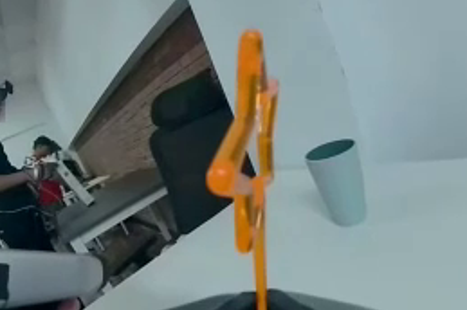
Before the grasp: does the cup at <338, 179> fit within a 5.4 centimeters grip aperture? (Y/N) N.
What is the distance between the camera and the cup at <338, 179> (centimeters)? 37.3 centimeters.
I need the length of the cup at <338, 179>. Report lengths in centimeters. 13.5 centimeters.
